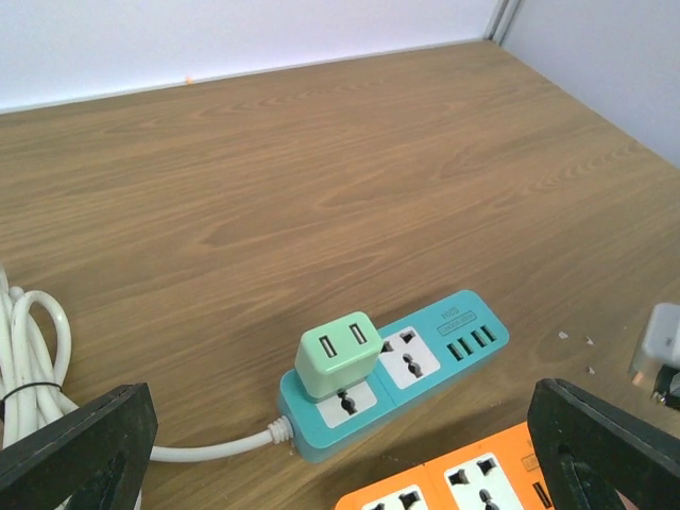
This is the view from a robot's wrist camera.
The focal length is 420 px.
1. left or right: which way should the teal power strip move to be centred horizontally in the shot?
a. left b. right
a
2. Would a straight-line move of 20 centimeters from the gripper's fingertips be too short to reach the plug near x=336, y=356?
a. Yes b. No
b
3. would the gripper's fingertips end up beyond the teal power strip after going 30 centimeters forward?
a. No b. Yes
b
